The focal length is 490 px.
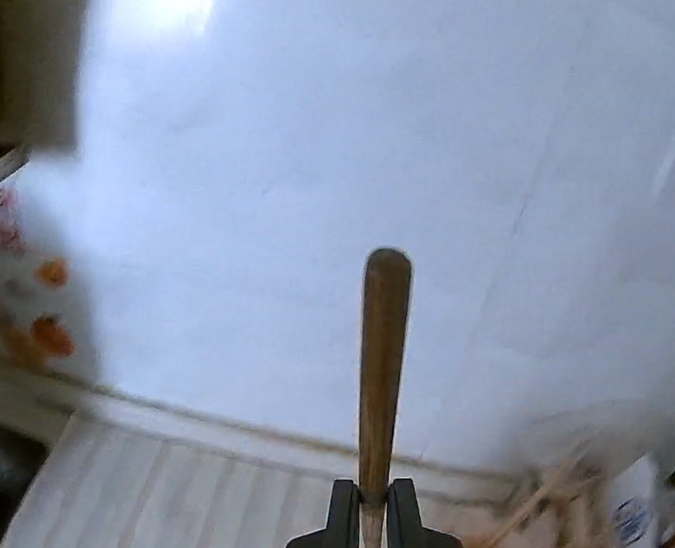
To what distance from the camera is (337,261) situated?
15.52 inches

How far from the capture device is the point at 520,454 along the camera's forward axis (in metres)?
0.488

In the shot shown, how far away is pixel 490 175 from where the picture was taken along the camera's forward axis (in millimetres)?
332

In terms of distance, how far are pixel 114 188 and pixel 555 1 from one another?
0.360 m

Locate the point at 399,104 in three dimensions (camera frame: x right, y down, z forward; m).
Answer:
(0.040, -0.116, 0.317)

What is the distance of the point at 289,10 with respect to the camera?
0.290m

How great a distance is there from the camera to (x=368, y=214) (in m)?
0.367

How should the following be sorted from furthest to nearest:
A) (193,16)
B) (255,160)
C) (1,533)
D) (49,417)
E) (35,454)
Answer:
(49,417), (35,454), (1,533), (255,160), (193,16)

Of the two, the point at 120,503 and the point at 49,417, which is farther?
the point at 49,417

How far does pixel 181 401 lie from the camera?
20.80 inches

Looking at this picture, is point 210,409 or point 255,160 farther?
point 210,409

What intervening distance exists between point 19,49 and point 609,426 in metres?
0.653

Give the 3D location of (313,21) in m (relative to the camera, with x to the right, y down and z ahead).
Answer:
(-0.017, -0.168, 0.293)

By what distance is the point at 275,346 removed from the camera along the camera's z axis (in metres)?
0.457

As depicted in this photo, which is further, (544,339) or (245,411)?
(245,411)

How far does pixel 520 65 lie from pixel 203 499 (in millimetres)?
513

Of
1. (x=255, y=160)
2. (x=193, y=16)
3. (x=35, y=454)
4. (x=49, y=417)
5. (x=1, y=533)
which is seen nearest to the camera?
(x=193, y=16)

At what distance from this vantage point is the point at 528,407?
44.8 cm

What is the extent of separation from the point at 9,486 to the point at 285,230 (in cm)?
44.5

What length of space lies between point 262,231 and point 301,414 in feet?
0.720

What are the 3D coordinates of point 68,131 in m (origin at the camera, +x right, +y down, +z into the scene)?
(-0.225, -0.130, 0.360)

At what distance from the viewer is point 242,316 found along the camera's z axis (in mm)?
443

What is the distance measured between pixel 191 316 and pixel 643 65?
431 mm
